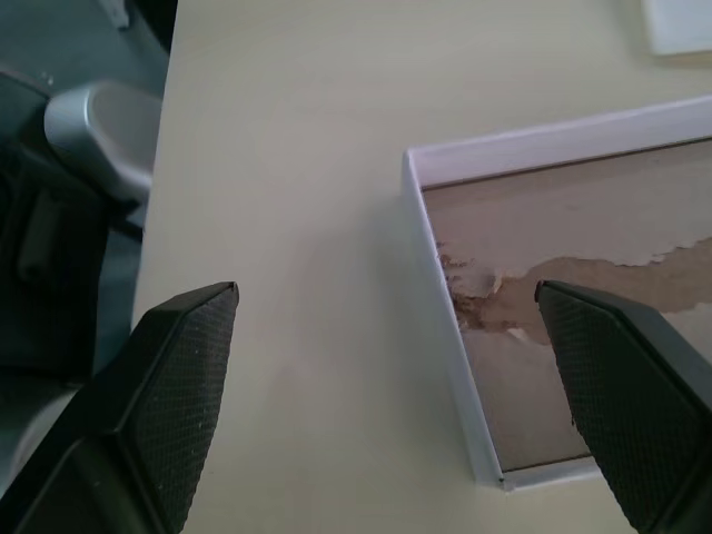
depth margin the spot at pixel [369, 436] over the spot at pixel [136, 332] (cm) = 5
the spot at pixel [460, 515] depth value (cm) = 11
d(the white box @ [467, 335], the spot at pixel [706, 207]) (cm) = 10
depth reading for the white box @ [467, 335] (cm) = 13
spatial distance the spot at pixel [460, 515] to the spot at pixel [288, 478] (cm) = 4
deeper object, the spot at pixel [575, 270] vs the spot at pixel [288, 478] = spot at pixel [575, 270]
